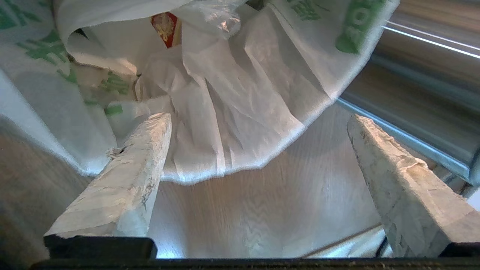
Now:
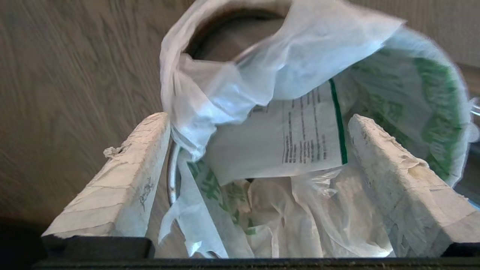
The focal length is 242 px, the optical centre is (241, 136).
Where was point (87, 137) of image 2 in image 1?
out of view
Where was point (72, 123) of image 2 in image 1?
out of view
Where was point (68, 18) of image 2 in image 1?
out of view
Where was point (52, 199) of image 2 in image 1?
out of view
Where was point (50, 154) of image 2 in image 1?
out of view
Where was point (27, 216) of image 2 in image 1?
out of view
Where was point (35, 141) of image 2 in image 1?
out of view
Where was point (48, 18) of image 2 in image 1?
out of view
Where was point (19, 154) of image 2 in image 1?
out of view
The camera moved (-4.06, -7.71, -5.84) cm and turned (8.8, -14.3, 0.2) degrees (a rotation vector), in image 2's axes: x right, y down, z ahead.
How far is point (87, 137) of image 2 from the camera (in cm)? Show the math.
In image 1: out of view, so can't triangulate
Estimated depth ≈ 44.2 cm
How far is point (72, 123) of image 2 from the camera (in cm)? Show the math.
In image 1: out of view, so can't triangulate
Estimated depth ≈ 42.7 cm
